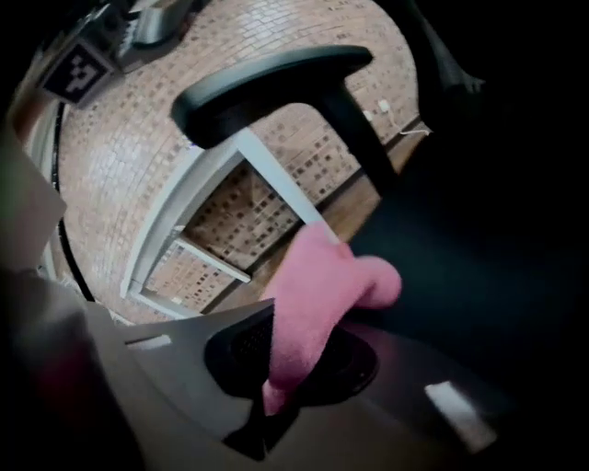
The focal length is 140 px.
Has pixel (180, 168) got more than 580 millimetres of space between it and the camera? Answer yes or no.
Answer:
no
Has pixel (181, 296) got more than 2300 millimetres of space between it and the camera? Answer yes or no.
Answer:
no
Has pixel (246, 166) got more than 1000 millimetres of space between it and the camera? Answer yes or no.
Answer:
no
Has pixel (229, 266) got more than 2000 millimetres of space between it and the camera? Answer yes or no.
Answer:
no
Has pixel (328, 185) got more than 750 millimetres of space between it and the camera? Answer yes or no.
Answer:
yes
Has pixel (354, 123) got more than 200 millimetres of space between it and the camera? Answer yes or no.
Answer:
no
From this vantage point, how far off is pixel (317, 190)? Answer in a sentence.
Answer:
The camera is 1002 millimetres from pixel (317, 190).
What distance is there between pixel (328, 185) and pixel (354, 123)? Tell me briefly.
Answer:
Best guess: 918 millimetres.
